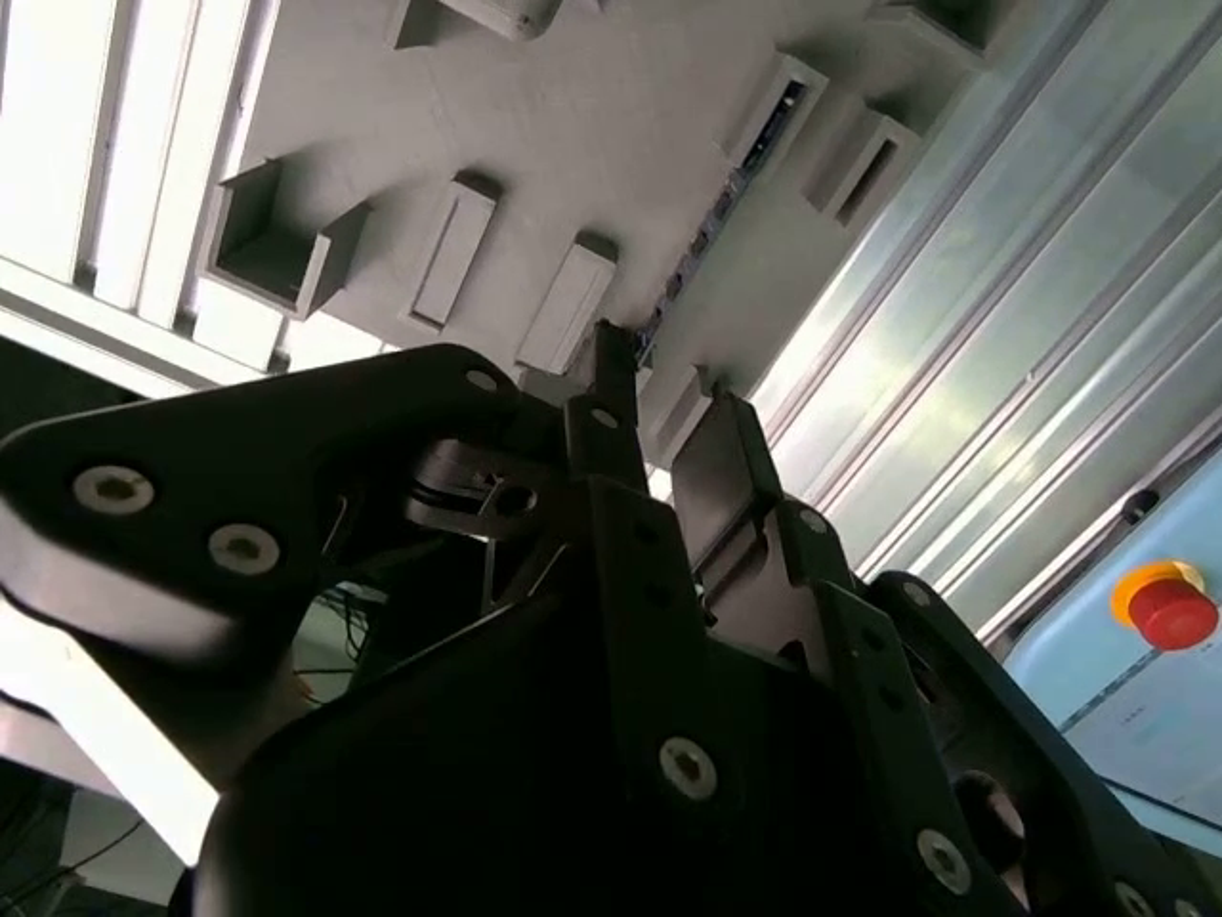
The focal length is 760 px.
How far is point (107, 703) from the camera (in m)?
0.07
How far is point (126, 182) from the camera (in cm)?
27.6
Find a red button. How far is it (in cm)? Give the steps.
Location: (1173, 616)
Edge pixels: (1145, 587), (1200, 642)
Span in the image = √((1200 − 1145)² + (642 − 587)²) = 78 px
Actual span ≈ 3.0 cm
Distance from the camera = focal length × actual span / span in the image = 760 × 3.0 / 78 = 29.2 cm
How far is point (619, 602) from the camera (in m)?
0.08
